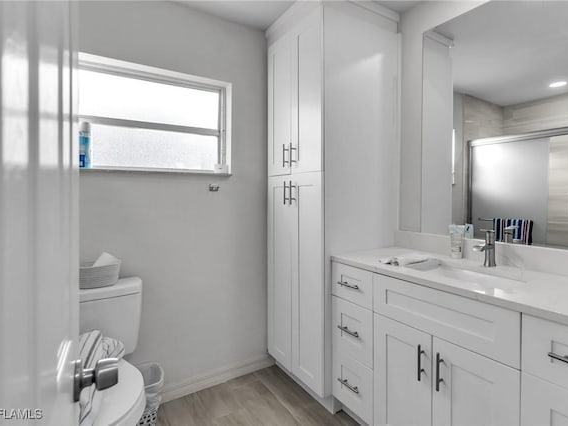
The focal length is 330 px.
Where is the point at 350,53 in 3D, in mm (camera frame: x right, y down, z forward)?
(396, -945, 1918)

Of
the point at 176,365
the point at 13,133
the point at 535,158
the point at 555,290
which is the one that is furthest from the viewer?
the point at 176,365

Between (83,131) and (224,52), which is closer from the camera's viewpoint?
(83,131)

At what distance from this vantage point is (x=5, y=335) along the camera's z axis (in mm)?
238

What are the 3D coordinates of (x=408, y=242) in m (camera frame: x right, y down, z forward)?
(0.81, 0.19, 2.09)

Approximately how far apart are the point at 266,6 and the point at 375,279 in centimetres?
178

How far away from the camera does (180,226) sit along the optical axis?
6.90ft

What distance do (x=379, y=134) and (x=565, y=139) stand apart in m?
0.93

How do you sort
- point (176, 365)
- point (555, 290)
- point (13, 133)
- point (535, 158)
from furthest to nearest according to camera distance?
point (176, 365)
point (535, 158)
point (555, 290)
point (13, 133)

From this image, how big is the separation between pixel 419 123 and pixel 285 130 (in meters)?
0.85

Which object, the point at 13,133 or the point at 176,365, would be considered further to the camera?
the point at 176,365

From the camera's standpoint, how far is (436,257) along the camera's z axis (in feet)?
5.98

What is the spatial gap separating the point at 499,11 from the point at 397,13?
649mm

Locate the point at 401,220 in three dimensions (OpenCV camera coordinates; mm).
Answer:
(791, 50, 2166)

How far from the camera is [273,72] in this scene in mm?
2280

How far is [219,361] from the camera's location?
225 cm

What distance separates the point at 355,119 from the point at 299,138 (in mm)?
357

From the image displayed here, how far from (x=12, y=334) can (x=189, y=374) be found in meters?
2.16

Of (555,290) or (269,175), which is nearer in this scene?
(555,290)

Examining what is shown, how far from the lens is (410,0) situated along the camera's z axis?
1.95 metres

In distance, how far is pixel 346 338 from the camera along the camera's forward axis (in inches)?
70.2

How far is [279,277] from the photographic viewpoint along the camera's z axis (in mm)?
2246

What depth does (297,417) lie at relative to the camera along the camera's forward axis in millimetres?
1863
